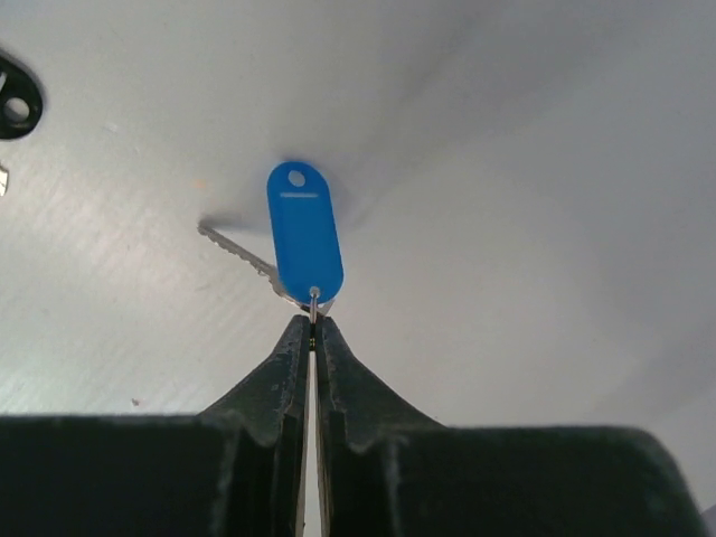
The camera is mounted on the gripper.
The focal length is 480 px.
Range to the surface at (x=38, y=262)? 160 mm.
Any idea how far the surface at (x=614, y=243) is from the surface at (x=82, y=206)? 238 mm.
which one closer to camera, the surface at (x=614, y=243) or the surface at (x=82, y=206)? The surface at (x=82, y=206).
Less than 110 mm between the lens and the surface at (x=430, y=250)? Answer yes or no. No.
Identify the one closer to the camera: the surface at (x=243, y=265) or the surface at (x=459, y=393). The surface at (x=243, y=265).
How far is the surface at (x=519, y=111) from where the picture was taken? 190 mm.
